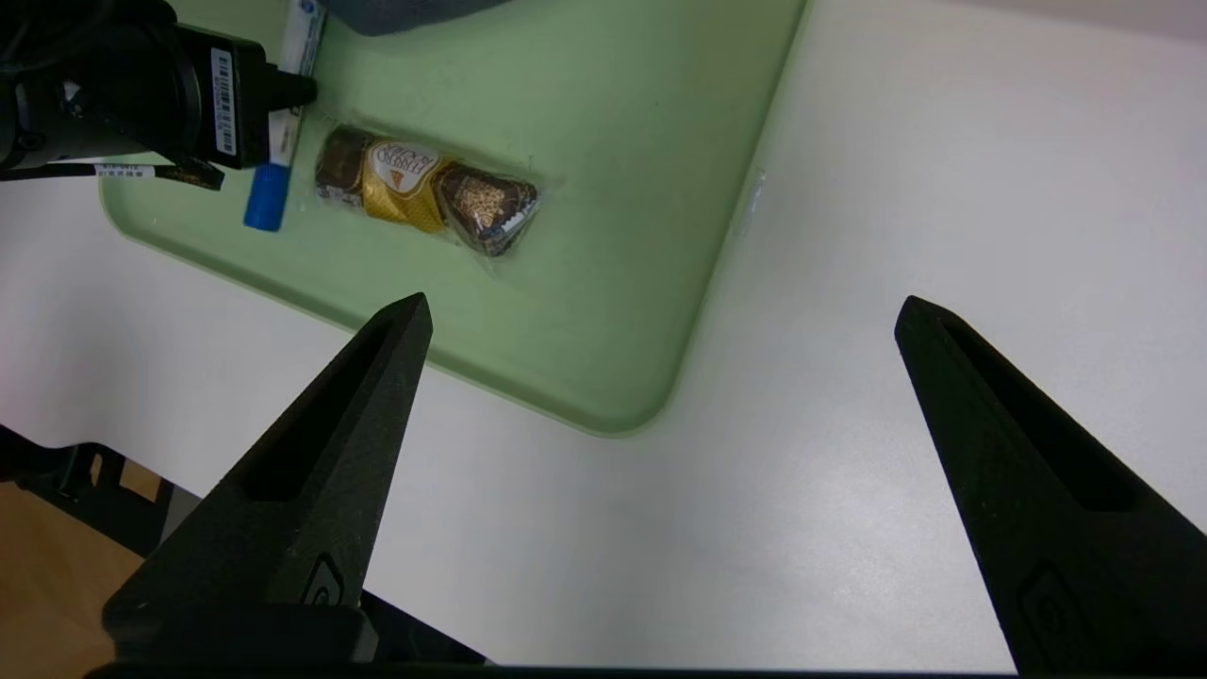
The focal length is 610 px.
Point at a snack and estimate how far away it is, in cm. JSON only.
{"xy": [383, 175], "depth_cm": 29.1}
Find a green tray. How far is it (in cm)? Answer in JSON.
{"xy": [609, 92], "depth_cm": 29.5}
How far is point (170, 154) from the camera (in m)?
0.253
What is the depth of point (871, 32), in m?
0.262
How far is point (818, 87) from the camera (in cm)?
26.9
